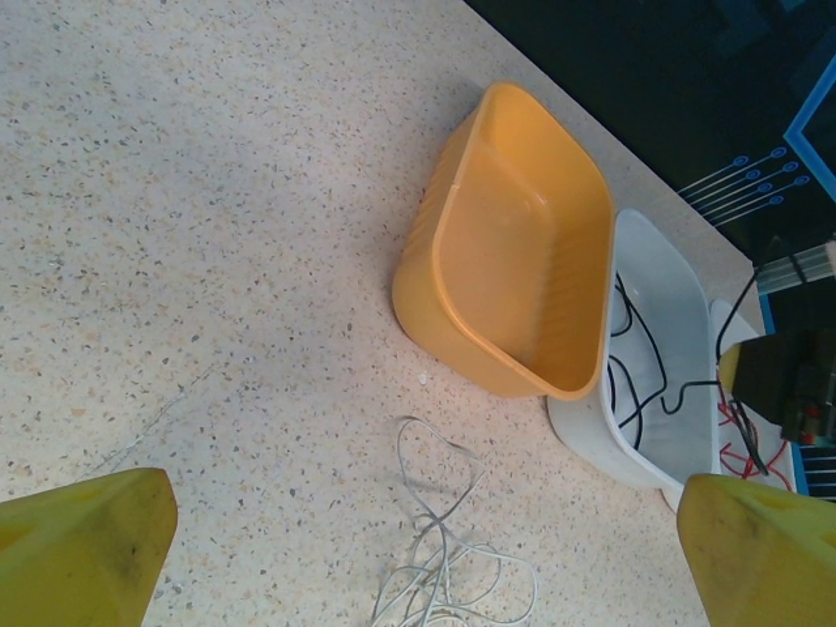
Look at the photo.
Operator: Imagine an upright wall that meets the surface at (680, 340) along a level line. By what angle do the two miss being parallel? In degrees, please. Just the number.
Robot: 2
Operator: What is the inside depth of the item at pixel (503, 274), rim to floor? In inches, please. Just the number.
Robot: 2.5
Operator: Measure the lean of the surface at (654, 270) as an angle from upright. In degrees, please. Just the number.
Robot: 7
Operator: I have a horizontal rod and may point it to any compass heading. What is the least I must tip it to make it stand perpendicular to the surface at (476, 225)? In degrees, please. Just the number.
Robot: 90
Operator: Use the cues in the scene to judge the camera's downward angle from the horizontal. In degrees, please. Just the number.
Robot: 48
